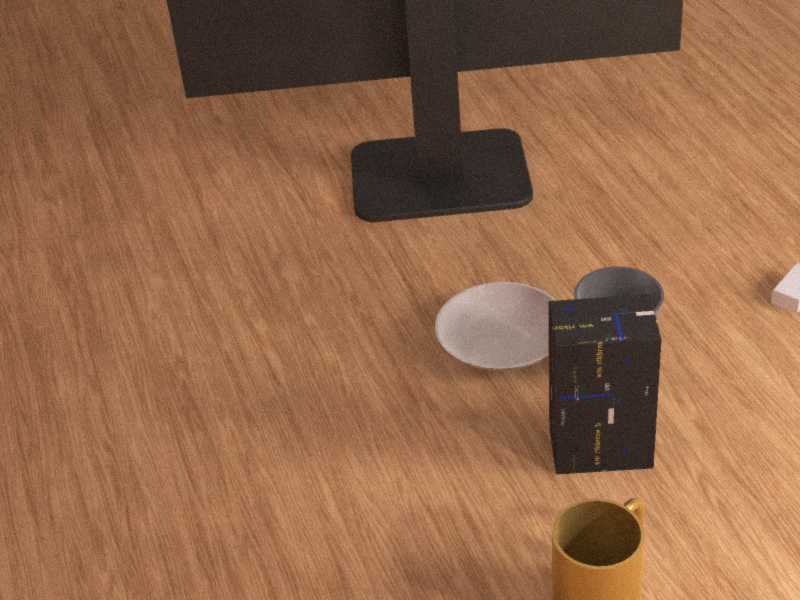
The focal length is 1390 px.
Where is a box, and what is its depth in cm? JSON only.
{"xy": [603, 383], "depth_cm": 126.5}
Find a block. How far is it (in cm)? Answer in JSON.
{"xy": [788, 291], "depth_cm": 149.5}
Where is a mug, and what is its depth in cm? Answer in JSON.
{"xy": [598, 545], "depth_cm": 122.4}
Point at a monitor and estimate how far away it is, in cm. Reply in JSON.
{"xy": [432, 61], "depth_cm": 160.5}
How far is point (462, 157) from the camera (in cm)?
175.7
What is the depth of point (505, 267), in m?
1.59
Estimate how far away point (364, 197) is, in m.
1.71
